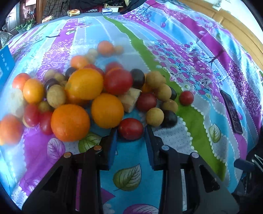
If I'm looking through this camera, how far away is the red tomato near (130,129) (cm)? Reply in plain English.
Somewhere near 10.5 cm.

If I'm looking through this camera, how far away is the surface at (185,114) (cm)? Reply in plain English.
Somewhere near 15.1 cm.

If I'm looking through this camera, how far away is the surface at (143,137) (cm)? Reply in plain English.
Somewhere near 11.7 cm.

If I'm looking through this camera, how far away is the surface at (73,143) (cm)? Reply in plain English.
Somewhere near 9.7 cm.

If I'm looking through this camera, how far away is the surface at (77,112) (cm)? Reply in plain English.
Somewhere near 8.6 cm.

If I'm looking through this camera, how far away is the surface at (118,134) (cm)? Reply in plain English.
Somewhere near 11.0 cm.

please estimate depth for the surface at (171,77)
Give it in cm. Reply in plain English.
I'd say 20.2 cm.

